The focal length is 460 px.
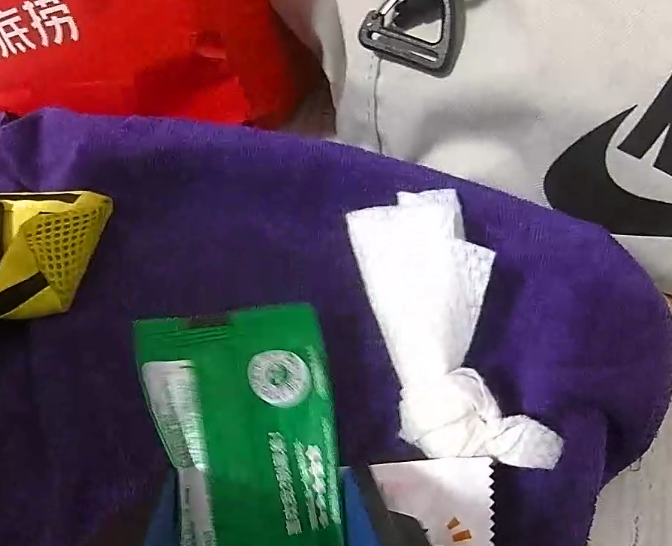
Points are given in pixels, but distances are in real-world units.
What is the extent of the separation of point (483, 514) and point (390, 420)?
1.63 inches

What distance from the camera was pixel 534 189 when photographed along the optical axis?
15.2 centimetres

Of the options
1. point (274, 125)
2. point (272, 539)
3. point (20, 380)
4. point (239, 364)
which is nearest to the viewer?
point (272, 539)

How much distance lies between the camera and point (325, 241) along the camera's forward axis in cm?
17.1

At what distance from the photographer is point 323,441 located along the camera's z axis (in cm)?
11.8

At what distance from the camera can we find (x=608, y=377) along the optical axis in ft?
0.38

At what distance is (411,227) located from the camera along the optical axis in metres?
0.15

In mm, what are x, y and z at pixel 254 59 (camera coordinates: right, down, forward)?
(-31, -94, 184)

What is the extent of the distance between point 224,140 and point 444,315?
0.11 metres

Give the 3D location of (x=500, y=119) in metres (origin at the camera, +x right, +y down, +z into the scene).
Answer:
(0.055, -0.052, 0.142)

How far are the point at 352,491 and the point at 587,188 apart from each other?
4.87 inches

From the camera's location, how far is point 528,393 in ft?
0.41

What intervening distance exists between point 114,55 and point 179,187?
6.9cm

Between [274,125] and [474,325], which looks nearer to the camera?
[474,325]

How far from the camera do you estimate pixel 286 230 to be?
0.579ft

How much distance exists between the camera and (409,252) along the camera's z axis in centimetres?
14.3

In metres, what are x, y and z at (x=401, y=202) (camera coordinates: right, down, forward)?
(0.022, -0.024, 0.155)

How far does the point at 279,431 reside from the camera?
11.6 cm

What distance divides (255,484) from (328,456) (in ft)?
0.07

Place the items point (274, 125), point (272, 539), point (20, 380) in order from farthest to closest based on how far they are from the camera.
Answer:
point (274, 125) → point (20, 380) → point (272, 539)

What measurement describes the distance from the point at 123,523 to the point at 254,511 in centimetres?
3.7

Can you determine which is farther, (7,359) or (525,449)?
(7,359)

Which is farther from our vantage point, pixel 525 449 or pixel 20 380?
pixel 20 380
